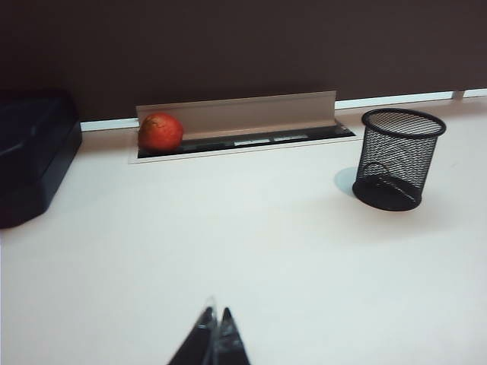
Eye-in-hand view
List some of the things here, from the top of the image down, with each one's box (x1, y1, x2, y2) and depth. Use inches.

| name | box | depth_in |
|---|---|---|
| black case | [0, 90, 81, 228] | 16.8 |
| black mesh pen holder | [353, 109, 446, 211] | 14.9 |

